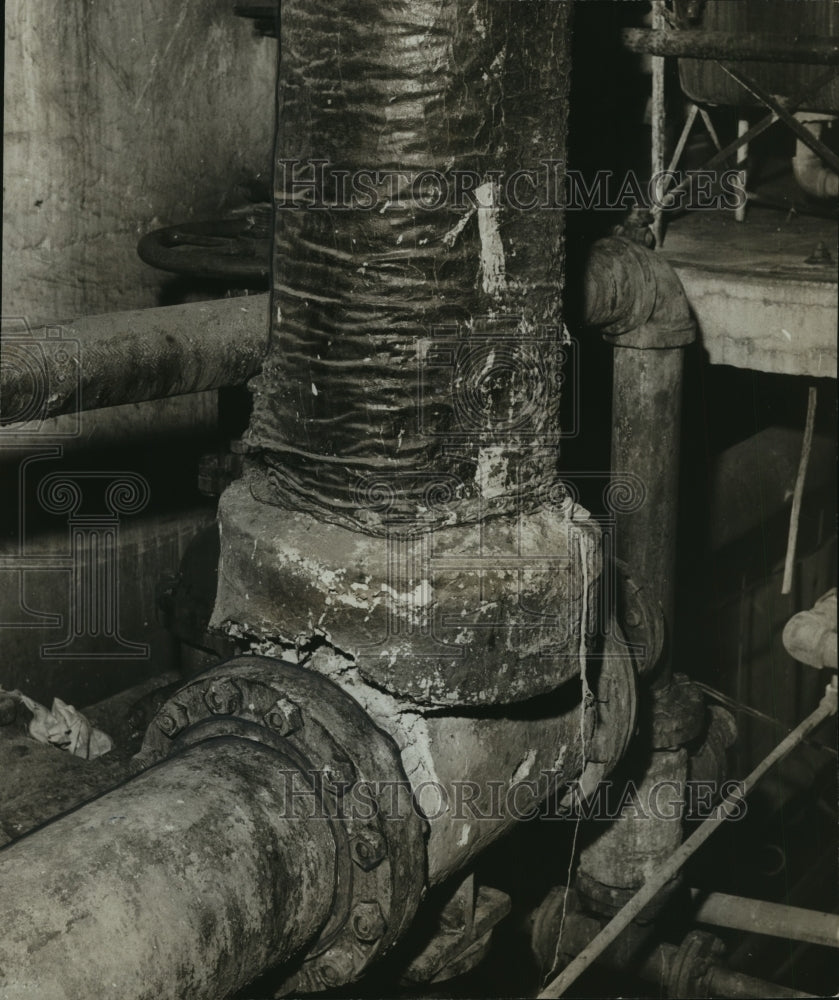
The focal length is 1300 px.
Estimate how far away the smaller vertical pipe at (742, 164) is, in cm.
428.1
